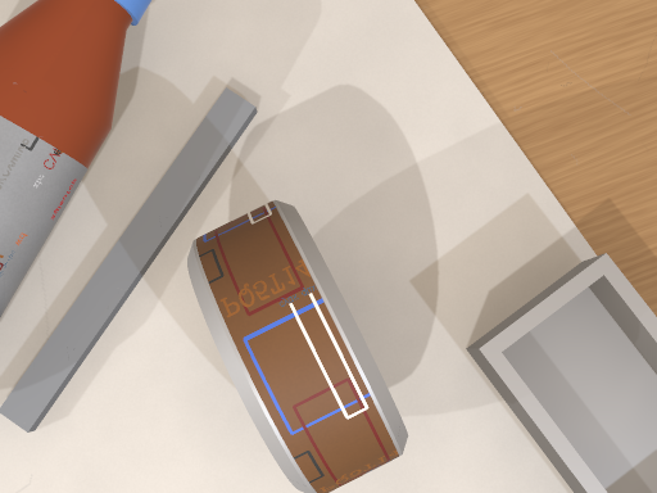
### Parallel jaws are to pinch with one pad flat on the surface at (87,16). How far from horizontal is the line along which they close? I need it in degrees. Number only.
58

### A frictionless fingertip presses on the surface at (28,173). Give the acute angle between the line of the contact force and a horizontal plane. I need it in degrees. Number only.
44

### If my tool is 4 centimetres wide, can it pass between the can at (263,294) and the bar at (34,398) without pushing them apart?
no

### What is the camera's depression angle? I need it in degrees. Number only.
83

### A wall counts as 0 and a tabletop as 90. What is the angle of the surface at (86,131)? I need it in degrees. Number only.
20

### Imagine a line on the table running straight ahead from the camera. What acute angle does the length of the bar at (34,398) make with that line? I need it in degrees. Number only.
39

